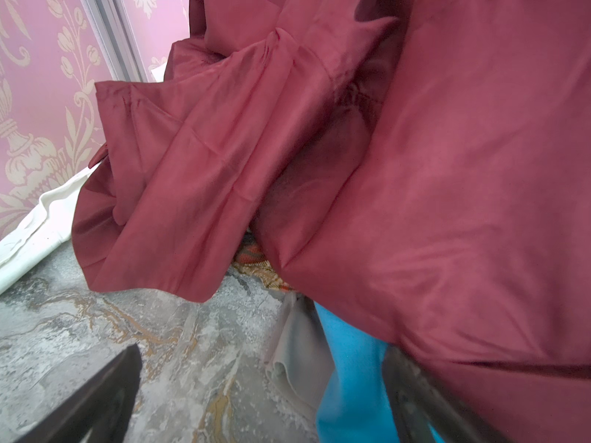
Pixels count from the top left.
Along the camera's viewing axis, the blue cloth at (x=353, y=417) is 4 inches out.
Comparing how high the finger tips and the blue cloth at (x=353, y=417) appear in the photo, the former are higher.
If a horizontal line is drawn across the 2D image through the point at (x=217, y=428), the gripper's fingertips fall above it.
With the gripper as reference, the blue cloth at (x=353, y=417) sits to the right.
